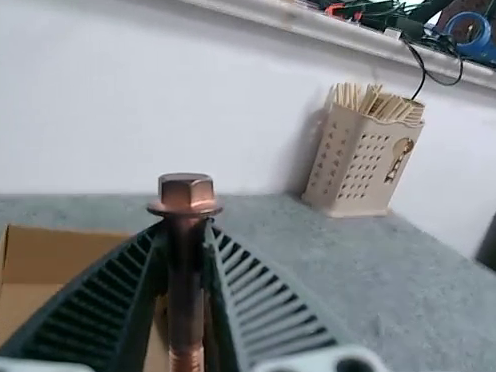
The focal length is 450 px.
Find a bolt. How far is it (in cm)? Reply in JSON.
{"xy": [184, 209], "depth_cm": 12.3}
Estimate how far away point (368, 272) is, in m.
0.52
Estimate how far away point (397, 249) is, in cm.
60.5
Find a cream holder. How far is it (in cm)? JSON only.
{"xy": [362, 163], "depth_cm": 63.8}
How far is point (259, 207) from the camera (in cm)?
61.3
